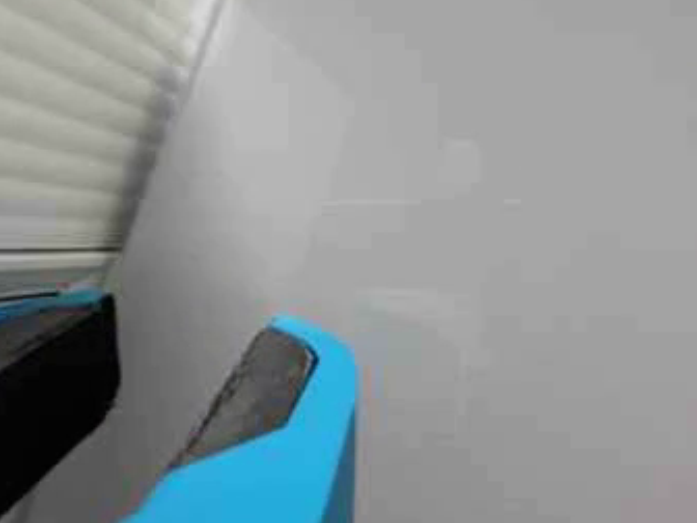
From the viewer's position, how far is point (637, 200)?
222 millimetres

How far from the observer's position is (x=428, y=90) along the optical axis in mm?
230

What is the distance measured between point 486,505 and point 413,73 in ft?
0.36

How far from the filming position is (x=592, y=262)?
0.733 feet

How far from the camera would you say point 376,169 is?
23.3 centimetres

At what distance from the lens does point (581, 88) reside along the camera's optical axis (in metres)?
0.22

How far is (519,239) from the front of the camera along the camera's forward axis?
0.23m

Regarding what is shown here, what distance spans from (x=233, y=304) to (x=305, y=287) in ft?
0.06

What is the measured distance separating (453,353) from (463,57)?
7.3 cm

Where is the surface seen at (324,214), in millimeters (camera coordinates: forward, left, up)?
(237, 6, 12)

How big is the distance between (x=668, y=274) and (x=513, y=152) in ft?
0.16

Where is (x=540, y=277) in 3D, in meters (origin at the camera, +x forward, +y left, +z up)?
(0.226, -0.047, -0.004)

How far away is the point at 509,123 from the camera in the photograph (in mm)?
226

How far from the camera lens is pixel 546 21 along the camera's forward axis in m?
0.23

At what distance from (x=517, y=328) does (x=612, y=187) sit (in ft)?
0.14

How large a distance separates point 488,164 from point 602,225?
3.2 cm

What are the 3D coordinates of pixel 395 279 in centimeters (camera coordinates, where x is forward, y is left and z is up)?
(23.3, -1.2, -0.4)

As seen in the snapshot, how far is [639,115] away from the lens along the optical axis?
0.22m
